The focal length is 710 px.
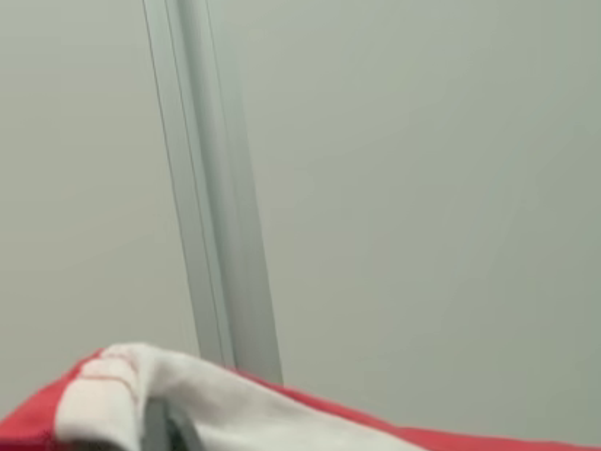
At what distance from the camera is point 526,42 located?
70.1 cm

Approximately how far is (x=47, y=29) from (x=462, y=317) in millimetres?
397

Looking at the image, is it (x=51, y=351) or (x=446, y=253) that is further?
(x=446, y=253)

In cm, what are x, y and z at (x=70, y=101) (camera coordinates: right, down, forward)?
(-16.3, -9.0, 51.7)

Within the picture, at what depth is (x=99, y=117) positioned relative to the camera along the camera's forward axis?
0.527 metres

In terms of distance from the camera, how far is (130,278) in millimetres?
520

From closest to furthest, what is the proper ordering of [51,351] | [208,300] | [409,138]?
1. [51,351]
2. [208,300]
3. [409,138]

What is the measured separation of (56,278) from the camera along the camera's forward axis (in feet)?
1.598

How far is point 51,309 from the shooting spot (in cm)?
48.1

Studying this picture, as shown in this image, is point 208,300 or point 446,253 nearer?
point 208,300

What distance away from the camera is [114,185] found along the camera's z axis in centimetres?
52.5

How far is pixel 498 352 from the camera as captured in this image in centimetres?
64.4

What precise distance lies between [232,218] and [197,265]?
4.4 cm

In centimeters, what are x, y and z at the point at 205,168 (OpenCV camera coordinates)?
(-7.1, -4.3, 55.8)

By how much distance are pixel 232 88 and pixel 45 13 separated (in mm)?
143

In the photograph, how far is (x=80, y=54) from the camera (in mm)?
527

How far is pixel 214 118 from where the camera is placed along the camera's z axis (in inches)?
22.06

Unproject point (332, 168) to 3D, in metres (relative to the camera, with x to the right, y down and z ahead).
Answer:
(0.023, -0.042, 0.583)

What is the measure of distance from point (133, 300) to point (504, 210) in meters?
0.334

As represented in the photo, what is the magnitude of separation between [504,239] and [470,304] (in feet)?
0.221

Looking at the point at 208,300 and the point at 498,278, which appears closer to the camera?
the point at 208,300

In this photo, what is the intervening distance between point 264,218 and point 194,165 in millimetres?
67

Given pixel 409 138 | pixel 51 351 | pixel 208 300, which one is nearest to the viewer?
pixel 51 351
